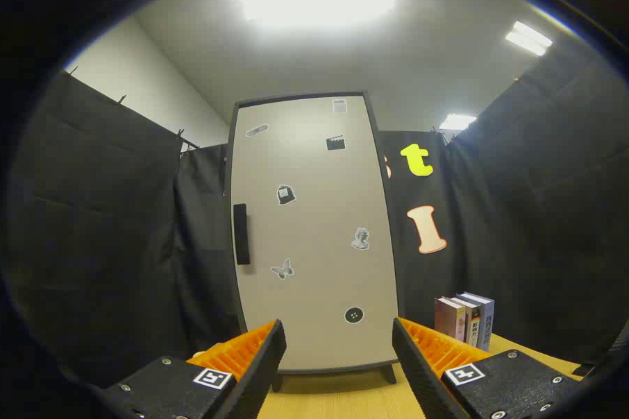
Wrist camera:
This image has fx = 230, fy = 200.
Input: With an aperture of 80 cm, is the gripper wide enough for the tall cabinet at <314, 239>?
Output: Yes
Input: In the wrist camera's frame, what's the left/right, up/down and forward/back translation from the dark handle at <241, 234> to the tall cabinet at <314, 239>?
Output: Right by 14.6 cm, then down by 1.1 cm, then forward by 1.7 cm
